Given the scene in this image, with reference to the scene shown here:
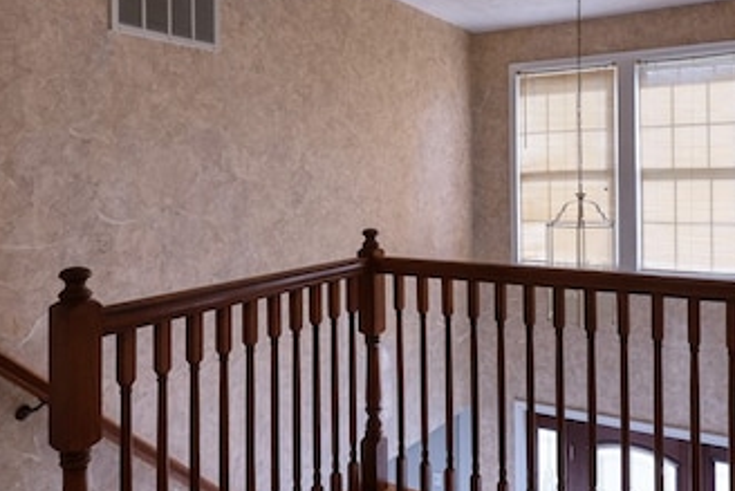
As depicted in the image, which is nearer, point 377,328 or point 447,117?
point 377,328

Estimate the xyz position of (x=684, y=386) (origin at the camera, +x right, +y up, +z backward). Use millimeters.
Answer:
(2328, -1024, -4737)

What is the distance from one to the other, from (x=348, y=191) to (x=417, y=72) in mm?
1258

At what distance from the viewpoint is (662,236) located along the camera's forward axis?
486 cm

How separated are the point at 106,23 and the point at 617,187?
3778 mm

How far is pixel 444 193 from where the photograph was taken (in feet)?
17.3

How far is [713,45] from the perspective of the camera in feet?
14.6

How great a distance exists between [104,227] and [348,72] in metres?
1.92

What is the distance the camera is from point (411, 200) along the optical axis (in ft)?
15.9

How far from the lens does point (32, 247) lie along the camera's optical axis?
2572 mm

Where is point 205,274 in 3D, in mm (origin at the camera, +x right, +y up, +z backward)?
(-753, -127, -3249)

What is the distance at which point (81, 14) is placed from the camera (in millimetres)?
2662

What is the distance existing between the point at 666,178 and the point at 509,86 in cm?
148

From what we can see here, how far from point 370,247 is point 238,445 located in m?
1.53

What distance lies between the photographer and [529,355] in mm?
2247

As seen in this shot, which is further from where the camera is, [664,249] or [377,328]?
[664,249]

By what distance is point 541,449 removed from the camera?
19.5 feet

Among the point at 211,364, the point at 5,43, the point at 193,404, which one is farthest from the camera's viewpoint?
the point at 211,364

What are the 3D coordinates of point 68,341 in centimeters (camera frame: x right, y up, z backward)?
(-65, -21, -156)

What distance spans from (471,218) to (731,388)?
12.5 feet

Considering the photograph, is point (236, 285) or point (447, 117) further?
point (447, 117)

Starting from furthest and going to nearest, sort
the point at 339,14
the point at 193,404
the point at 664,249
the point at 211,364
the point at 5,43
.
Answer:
1. the point at 664,249
2. the point at 339,14
3. the point at 211,364
4. the point at 5,43
5. the point at 193,404

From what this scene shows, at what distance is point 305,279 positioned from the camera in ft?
7.37
